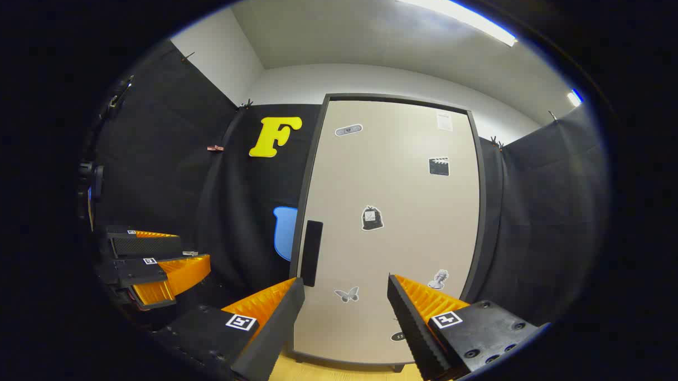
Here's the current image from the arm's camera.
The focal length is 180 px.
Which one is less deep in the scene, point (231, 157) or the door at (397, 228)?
The door at (397, 228)
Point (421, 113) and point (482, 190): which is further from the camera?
Point (421, 113)
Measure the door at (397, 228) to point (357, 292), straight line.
About 16.3 cm
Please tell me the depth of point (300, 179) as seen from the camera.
About 82.0 cm
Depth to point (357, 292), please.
About 28.9 cm
